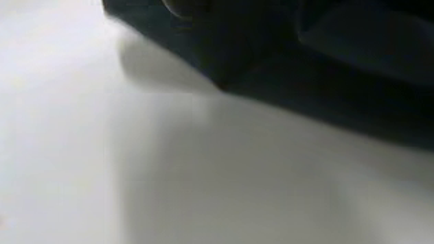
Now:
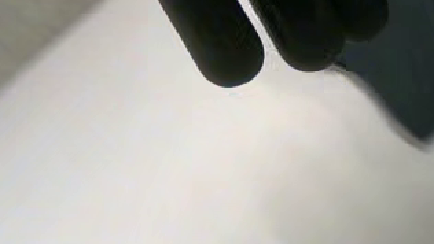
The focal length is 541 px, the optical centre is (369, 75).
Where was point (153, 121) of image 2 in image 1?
out of view
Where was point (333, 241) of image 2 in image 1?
out of view
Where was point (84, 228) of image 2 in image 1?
out of view
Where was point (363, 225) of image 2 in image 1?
out of view
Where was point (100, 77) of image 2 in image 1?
out of view
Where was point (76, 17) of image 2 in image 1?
out of view
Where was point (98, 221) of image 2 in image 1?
out of view
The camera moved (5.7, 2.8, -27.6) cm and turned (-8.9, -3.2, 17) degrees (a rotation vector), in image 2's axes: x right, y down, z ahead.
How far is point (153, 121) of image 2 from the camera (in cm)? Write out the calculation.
Match in image 1: out of view, so can't triangulate
Depth by eye ≈ 47.6 cm
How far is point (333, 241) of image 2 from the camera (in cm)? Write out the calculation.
Match in image 1: out of view, so can't triangulate
Depth by eye ≈ 30.4 cm
